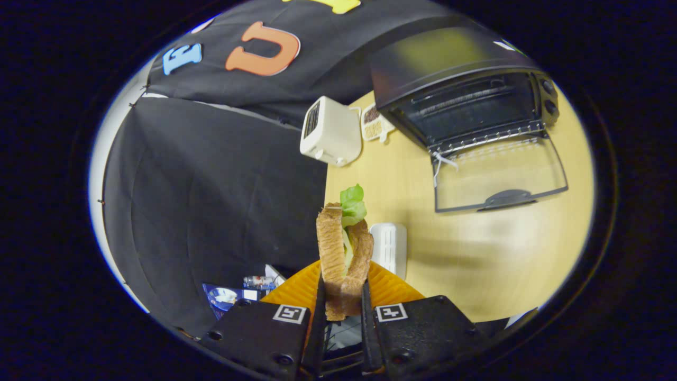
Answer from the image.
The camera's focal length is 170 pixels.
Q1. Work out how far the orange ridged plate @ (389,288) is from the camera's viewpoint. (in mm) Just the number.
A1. 88

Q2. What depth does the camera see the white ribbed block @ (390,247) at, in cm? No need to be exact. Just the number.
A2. 34

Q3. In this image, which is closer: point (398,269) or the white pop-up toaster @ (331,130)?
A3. point (398,269)

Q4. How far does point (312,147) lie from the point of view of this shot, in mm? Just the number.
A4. 448

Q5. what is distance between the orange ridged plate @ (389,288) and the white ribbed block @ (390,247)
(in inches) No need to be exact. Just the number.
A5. 11

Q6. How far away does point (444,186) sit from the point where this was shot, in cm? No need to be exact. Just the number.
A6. 30

